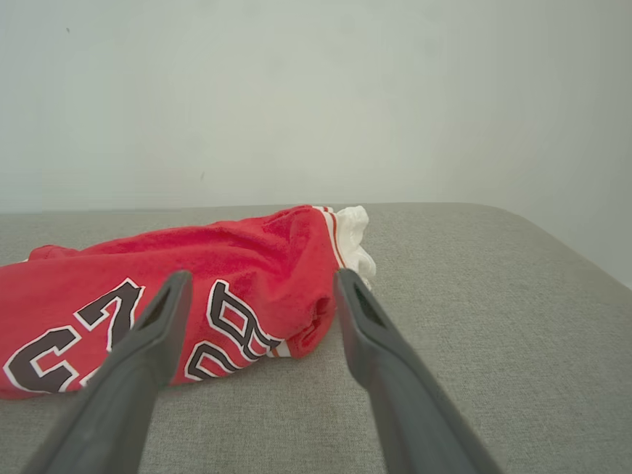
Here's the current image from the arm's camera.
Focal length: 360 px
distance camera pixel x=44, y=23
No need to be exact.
Around 52 cm
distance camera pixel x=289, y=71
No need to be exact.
Around 59 cm
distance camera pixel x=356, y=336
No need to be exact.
Around 9 cm
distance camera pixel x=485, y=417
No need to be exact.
Around 21 cm
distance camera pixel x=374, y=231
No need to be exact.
Around 42 cm
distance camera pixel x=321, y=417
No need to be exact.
Around 21 cm
